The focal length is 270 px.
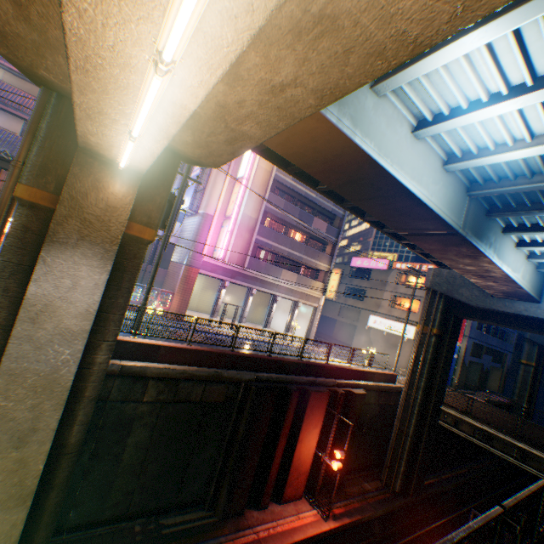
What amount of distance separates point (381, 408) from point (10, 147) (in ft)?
94.2

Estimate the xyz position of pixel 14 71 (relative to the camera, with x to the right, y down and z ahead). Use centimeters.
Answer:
(-1689, -1311, 1781)

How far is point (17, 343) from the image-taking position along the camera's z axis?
21.1ft

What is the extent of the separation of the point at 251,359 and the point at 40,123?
11.5m

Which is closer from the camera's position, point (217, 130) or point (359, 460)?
point (217, 130)

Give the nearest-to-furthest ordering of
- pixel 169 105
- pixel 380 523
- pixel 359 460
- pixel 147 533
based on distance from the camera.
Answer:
1. pixel 169 105
2. pixel 147 533
3. pixel 380 523
4. pixel 359 460

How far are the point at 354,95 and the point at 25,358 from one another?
31.4 ft

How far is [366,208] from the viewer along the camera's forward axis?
9.02 meters

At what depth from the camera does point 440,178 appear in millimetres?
7824

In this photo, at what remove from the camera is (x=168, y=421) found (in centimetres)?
1135

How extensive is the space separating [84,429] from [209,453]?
6.66 m

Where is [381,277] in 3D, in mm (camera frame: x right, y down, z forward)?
(14619, 740, 36406)

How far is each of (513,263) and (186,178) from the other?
14626 millimetres

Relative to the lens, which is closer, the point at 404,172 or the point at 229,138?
the point at 229,138

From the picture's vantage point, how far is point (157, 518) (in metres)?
11.3

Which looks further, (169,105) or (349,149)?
(349,149)

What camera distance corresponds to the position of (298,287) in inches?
1107

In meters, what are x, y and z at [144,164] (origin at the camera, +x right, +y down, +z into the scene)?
(-3.05, -2.58, 6.53)

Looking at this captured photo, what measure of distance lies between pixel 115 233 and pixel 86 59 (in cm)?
470

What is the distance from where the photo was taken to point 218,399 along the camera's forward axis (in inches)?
492

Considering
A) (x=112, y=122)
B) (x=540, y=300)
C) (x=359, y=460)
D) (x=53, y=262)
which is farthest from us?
(x=359, y=460)

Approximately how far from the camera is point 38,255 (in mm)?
6777

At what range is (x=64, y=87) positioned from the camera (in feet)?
17.9
